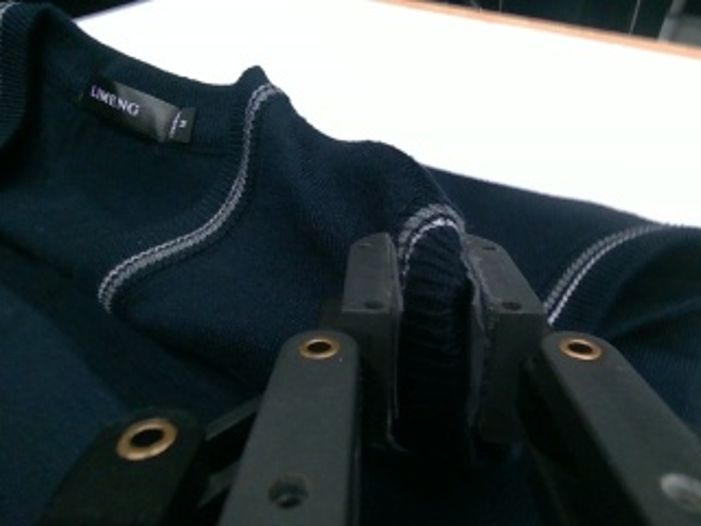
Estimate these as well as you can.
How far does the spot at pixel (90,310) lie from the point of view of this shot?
roughly 19.3cm
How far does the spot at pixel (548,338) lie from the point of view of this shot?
roughly 7.1cm
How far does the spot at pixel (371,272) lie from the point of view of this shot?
roughly 9.1cm
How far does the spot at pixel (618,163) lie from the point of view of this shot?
roughly 26.9cm
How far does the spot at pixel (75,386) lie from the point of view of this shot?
roughly 16.8cm
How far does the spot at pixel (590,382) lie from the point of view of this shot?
roughly 6.1cm
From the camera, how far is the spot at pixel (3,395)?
roughly 16.7cm
